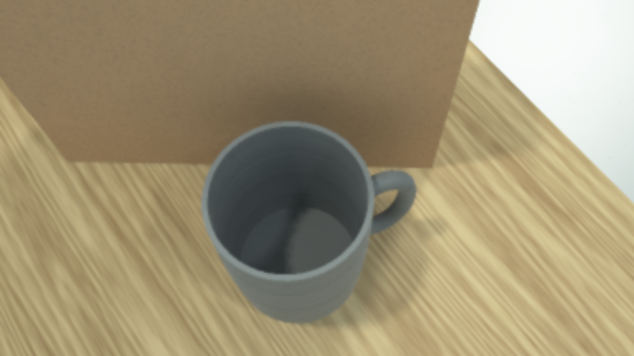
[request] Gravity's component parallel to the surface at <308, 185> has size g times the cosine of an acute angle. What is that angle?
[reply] roughly 3°
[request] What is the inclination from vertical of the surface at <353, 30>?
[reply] roughly 0°
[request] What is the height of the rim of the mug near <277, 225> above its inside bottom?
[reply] roughly 0.094 metres
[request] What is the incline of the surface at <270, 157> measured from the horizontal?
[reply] roughly 89°
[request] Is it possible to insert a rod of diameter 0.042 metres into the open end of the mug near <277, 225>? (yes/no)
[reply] yes
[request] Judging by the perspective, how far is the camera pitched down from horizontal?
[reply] roughly 65°
